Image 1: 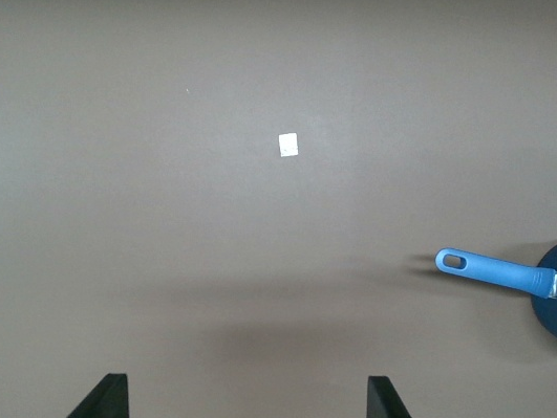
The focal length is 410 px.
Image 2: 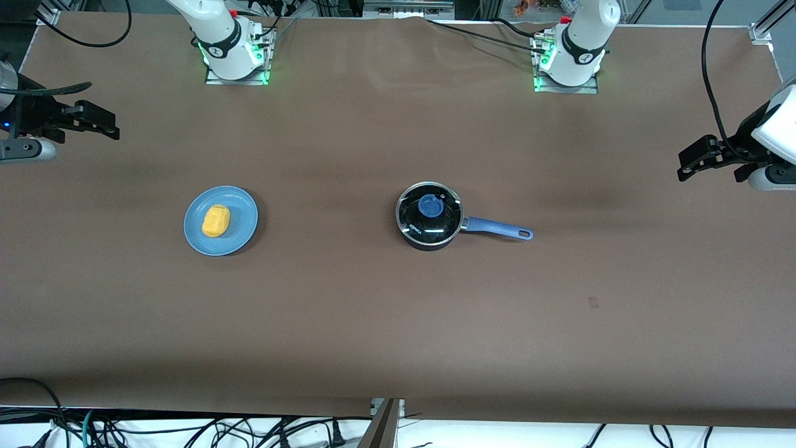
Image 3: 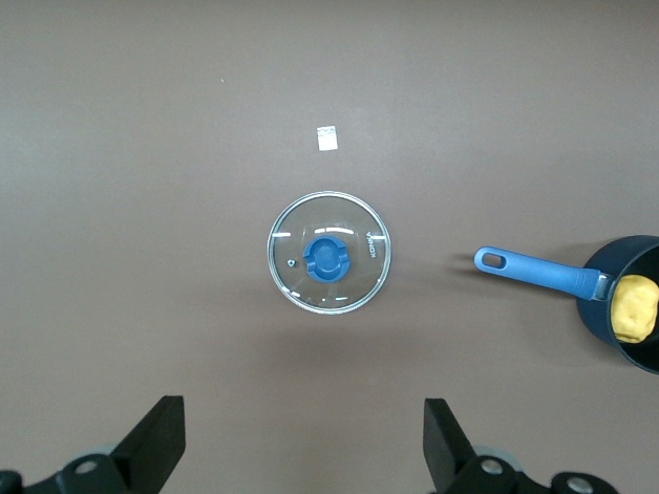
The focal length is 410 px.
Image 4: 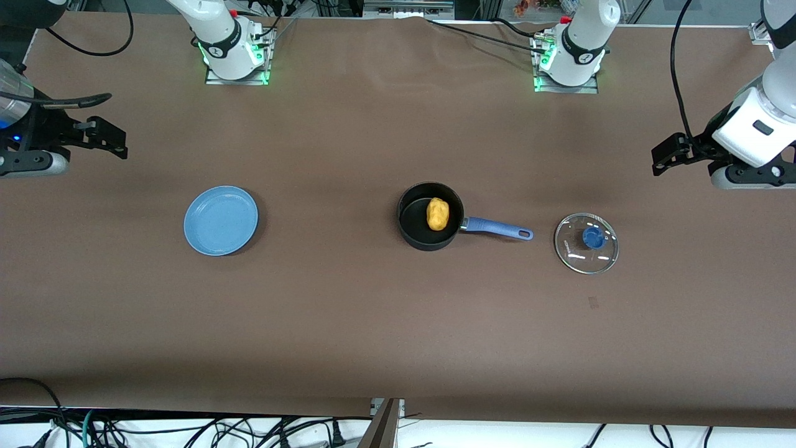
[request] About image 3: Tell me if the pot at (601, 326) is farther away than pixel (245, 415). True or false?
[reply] False
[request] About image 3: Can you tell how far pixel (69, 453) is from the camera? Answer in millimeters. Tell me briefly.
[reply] About 626mm from the camera.
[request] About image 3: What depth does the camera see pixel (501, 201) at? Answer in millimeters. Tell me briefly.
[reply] Pixel (501, 201) sits about 547mm away.
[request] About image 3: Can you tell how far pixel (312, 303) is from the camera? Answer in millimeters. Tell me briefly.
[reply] Approximately 578mm.
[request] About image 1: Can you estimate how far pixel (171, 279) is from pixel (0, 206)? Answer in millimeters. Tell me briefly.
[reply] Looks like 273mm.
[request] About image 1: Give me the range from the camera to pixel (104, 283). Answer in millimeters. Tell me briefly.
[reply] Roughly 588mm.
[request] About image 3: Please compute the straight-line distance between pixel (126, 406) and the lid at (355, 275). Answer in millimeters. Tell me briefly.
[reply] Somewhere around 401mm.
